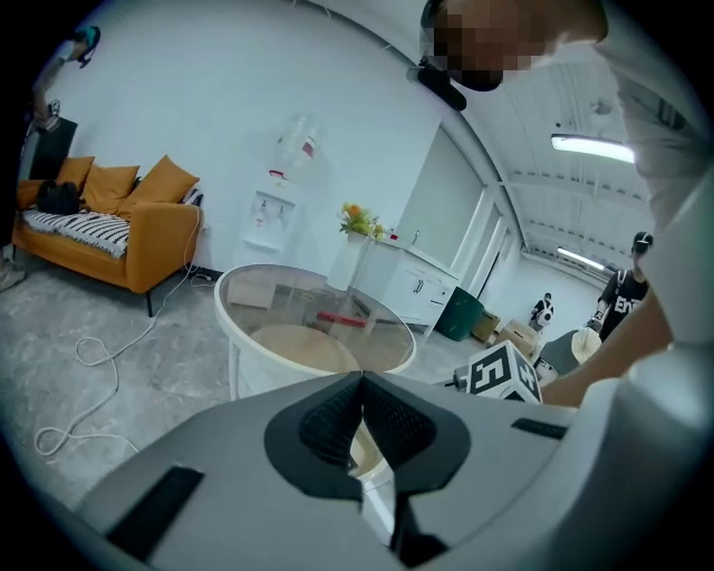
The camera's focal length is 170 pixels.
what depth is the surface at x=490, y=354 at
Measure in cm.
Roughly 16 cm.
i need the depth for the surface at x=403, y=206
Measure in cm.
Roughly 160 cm from the viewpoint.
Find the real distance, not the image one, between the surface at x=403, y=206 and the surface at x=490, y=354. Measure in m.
My estimate is 1.72 m.
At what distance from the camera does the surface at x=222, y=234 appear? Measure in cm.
Its depth is about 102 cm.
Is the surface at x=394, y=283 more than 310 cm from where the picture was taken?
No.
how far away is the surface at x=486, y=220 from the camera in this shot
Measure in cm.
Maybe 236 cm.
